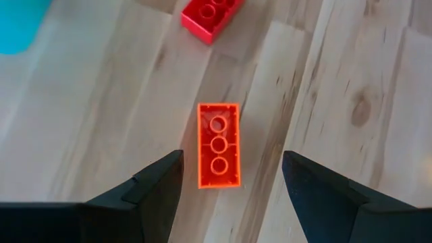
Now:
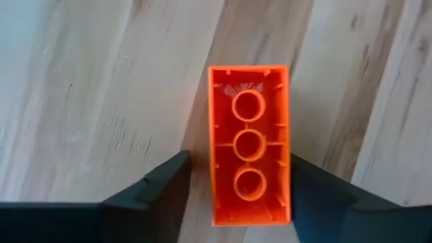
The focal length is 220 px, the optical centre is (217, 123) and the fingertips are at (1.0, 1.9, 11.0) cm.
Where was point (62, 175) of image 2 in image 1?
[105, 160]
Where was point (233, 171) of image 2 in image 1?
[210, 158]
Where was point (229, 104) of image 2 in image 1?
[208, 123]
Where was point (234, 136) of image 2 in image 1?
[211, 140]
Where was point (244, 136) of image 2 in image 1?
[216, 140]
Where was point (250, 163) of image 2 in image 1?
[219, 154]
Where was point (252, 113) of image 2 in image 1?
[220, 128]
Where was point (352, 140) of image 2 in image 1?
[277, 146]
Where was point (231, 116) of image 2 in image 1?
[210, 128]
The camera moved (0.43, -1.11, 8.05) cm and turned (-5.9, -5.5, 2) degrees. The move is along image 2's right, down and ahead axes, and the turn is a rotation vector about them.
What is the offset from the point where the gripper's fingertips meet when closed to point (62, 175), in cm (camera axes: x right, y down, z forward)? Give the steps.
Match in image 1: (105, 160)
Lens distortion: small
Corrected for the turn = (105, 160) rotated by (5.9, 5.5, -2) degrees = (132, 139)
Disparity in x = 132 - 62 = 70 px
Pixels from centre = 132 - 217 = -85 px
Depth = (focal length * move right - pixels from centre * move ahead) / disparity = (220 * 0.43 - (-85) * 8.05) / 70 = (94.6 - (-684.25)) / 70 = 778.85 / 70 = 11.1 cm
Right of the camera = (x - centre x) * depth / focal length = (62 - 217) * 11.1 / 220 = -7.8 cm
Down from the camera = (y - centre y) * depth / focal length = (175 - 123) * 11.1 / 220 = 2.6 cm
From the fingertips = (right, down, depth) - fingertips = (-7.8, 2.6, 11.1) - (1.0, 1.9, 11.0) = (-8.8, 0.7, 0.1) cm
If I closed now, would that point be between the fingertips? no
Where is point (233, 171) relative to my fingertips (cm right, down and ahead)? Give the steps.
Match in image 1: (210, 158)
Lens distortion: small
Corrected for the turn = (210, 158) rotated by (5.9, 5.5, -2) degrees = (232, 135)
Disparity in y = 135 - 171 = -36 px
Pixels from centre = 135 - 123 = 12 px
Depth = (focal length * move down - pixels from centre * move ahead) / disparity = (220 * (-1.11) - 12 * 8.05) / (-36) = (-244.2 - 96.6) / (-36) = -340.8 / (-36) = 9.5 cm
Right of the camera = (x - centre x) * depth / focal length = (233 - 217) * 9.5 / 220 = 0.7 cm
Down from the camera = (y - centre y) * depth / focal length = (171 - 123) * 9.5 / 220 = 2.1 cm
From the fingertips = (right, down, depth) - fingertips = (0.7, 2.1, 9.5) - (1.0, 1.9, 11.0) = (-0.3, 0.2, -1.5) cm
If I closed now, would that point be between the fingertips? yes
